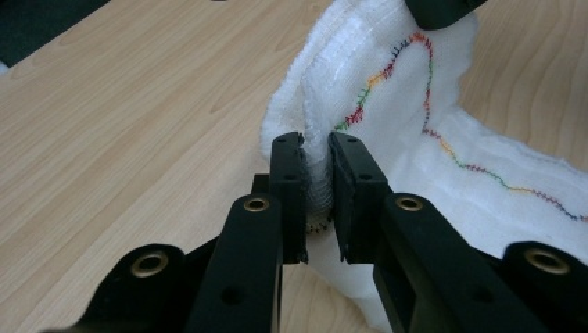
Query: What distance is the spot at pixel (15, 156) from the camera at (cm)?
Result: Its depth is about 20.7 cm.
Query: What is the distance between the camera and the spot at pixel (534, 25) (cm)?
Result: It's 24.0 cm away.
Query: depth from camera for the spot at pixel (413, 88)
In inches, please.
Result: It's roughly 5.8 in from the lens.
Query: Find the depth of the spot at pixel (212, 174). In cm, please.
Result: Close to 19.1 cm.
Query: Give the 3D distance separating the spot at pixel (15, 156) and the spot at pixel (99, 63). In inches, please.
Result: I'd say 3.7 in.
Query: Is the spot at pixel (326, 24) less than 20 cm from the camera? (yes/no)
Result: Yes
